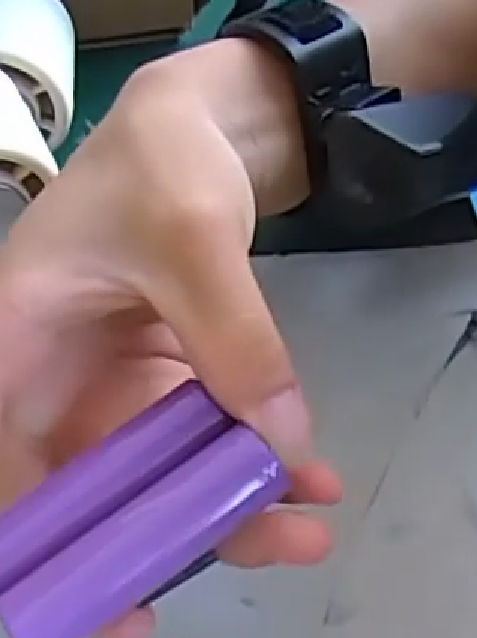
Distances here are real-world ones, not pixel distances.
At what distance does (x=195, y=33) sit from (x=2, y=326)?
258mm

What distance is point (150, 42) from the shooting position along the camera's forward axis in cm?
41.1

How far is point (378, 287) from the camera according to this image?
322 mm

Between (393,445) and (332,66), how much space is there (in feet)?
0.383

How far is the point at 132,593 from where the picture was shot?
7.21 inches

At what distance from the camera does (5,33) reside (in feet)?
1.166

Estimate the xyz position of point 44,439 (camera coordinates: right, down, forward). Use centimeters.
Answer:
(-4.7, 2.9, 21.2)

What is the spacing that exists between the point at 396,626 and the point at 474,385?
85 mm

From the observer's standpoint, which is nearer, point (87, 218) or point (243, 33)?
point (87, 218)

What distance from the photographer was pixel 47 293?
195 mm

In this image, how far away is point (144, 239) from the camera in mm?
197

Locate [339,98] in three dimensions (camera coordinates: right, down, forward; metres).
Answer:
(0.030, -0.067, 0.285)

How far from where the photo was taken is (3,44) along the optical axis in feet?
1.176

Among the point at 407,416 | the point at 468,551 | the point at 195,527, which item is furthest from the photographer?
the point at 407,416

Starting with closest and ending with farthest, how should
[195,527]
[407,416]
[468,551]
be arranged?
[195,527] → [468,551] → [407,416]

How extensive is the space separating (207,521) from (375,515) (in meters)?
0.091

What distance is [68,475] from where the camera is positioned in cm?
19.5

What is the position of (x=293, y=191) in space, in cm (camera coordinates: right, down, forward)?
(1.7, -4.0, 29.0)

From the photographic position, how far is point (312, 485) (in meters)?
0.203

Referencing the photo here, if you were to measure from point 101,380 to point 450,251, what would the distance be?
0.530 ft

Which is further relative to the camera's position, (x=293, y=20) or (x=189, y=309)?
(x=293, y=20)

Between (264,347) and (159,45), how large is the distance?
259 mm
